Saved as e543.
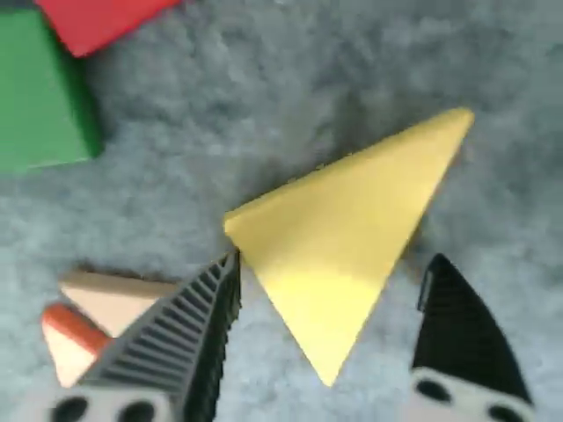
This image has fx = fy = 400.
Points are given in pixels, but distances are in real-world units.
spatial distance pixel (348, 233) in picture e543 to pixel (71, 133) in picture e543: 3 in.
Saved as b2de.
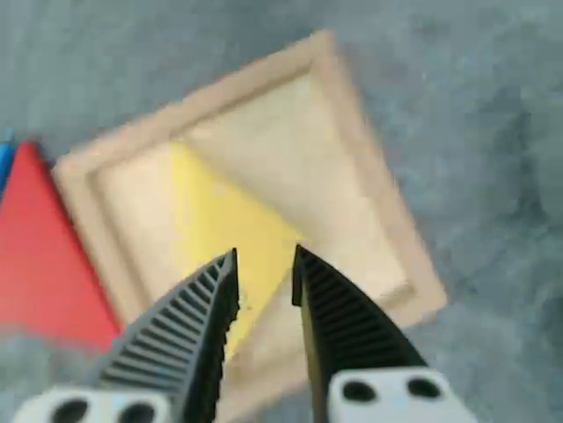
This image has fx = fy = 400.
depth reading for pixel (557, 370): 7 in.
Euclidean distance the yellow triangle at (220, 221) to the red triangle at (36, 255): 3 in.
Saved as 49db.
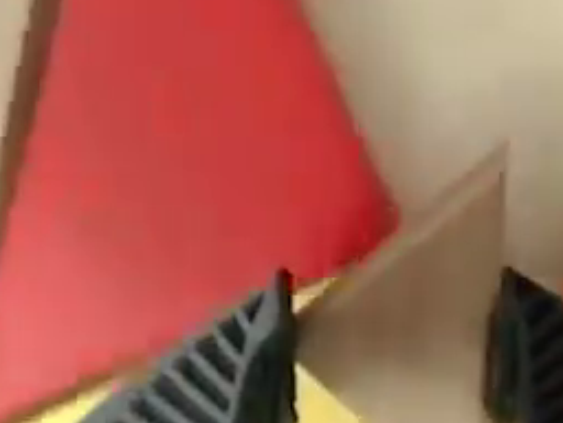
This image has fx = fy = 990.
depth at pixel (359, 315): 5 in.
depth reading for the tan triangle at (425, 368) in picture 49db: 5 in.
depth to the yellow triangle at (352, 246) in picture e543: 4 in.
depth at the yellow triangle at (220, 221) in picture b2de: 6 in.
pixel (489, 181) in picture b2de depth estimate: 7 in.
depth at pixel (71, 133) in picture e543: 4 in.
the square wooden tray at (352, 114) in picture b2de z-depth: 6 in.
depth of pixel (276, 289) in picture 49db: 5 in.
